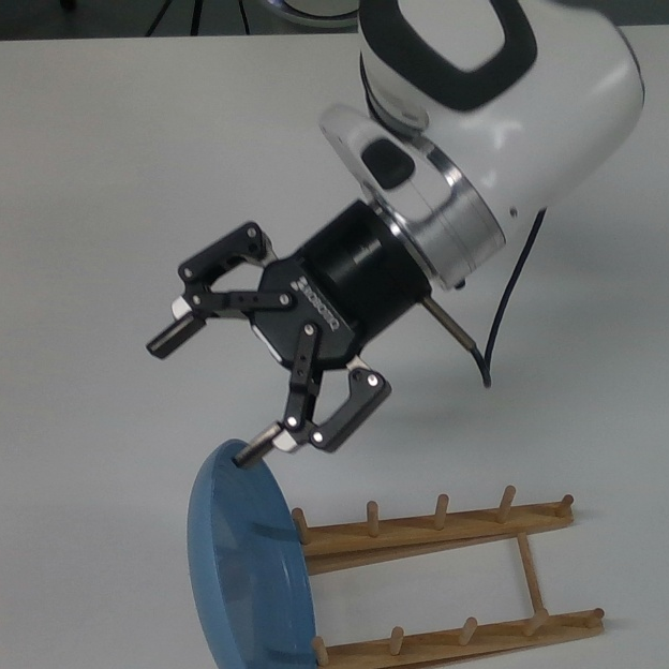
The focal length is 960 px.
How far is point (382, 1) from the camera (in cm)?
56.3
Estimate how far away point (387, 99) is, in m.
0.629
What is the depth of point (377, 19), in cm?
56.6
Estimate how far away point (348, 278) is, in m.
0.562
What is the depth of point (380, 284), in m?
0.566
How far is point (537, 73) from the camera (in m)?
0.564
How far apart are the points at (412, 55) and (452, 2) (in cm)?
3.7
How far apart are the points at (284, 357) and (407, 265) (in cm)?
9.4
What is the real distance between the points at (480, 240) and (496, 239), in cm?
1.5
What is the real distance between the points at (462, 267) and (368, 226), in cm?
6.3
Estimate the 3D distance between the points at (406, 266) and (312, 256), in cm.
5.7
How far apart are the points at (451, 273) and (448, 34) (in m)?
0.138
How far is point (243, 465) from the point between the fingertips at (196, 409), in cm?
5.0
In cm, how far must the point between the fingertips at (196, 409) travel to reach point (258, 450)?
5.2
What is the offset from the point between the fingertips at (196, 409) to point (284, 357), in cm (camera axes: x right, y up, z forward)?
5.6, 3.2, -1.1
